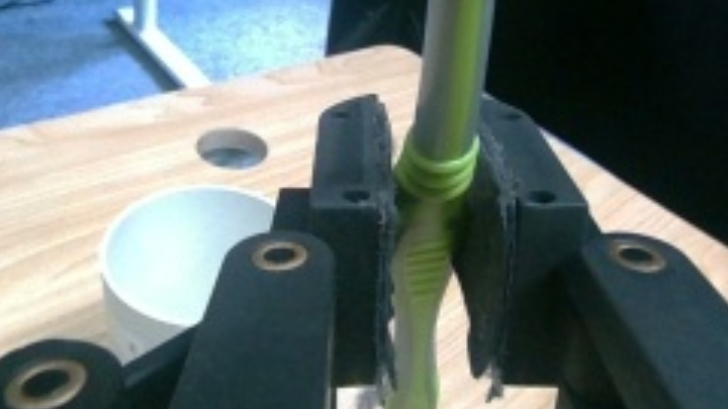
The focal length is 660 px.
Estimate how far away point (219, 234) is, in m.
0.281
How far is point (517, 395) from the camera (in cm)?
33.5
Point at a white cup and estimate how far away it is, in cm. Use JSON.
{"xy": [171, 234], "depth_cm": 27.3}
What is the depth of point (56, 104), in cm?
153.2
